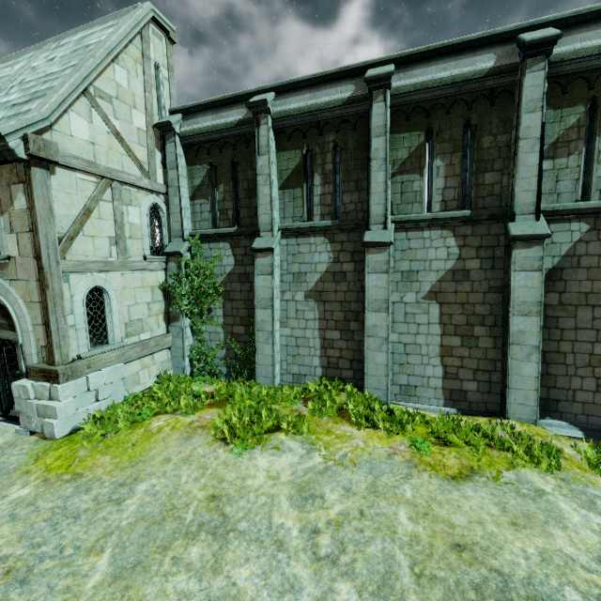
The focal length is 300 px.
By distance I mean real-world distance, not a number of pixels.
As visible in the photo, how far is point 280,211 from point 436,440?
8145 millimetres

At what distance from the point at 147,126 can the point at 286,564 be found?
1286cm

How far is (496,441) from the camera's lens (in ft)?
21.4

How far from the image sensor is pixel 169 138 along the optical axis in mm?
10992

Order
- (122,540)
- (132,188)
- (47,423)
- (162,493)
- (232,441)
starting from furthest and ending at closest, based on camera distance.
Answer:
(132,188)
(47,423)
(232,441)
(162,493)
(122,540)

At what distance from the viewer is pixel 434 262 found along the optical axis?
8.86 metres

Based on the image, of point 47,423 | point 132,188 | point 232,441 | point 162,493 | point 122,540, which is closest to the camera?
point 122,540

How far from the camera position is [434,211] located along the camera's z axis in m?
8.83

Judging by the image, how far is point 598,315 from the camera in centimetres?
764

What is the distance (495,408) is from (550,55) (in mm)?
9079

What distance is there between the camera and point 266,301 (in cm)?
1011

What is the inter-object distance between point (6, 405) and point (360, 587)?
430 inches

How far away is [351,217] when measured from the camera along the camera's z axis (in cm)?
963

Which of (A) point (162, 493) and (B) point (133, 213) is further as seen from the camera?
(B) point (133, 213)

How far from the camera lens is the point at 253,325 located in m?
10.7

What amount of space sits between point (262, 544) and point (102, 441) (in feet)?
17.2

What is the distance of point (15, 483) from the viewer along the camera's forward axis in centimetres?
639

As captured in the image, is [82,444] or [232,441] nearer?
[232,441]

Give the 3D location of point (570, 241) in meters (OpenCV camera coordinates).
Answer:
(7.00, -1.52, 7.79)

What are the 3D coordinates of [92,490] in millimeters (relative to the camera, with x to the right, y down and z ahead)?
(-4232, 3869, 6113)

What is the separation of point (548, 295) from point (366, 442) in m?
6.21

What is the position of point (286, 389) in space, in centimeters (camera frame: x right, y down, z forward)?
(-42, 277, 937)

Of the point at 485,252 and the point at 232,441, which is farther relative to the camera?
the point at 485,252
